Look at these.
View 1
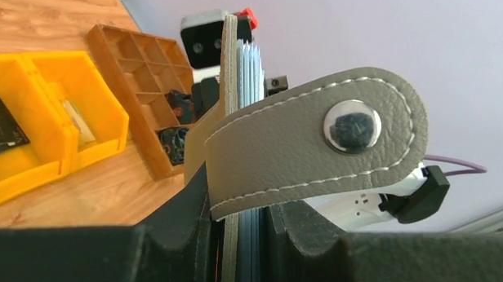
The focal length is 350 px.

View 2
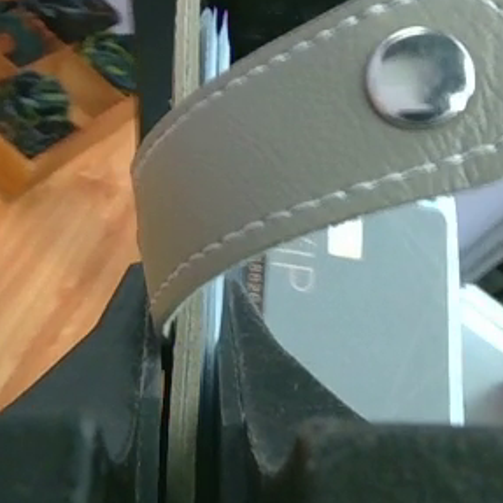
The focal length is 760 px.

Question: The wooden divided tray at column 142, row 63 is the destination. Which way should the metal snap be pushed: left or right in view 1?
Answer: left

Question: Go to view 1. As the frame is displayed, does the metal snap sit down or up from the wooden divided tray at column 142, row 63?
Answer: down

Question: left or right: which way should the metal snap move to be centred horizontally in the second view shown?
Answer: left

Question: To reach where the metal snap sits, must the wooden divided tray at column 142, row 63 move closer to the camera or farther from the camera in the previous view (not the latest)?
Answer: closer

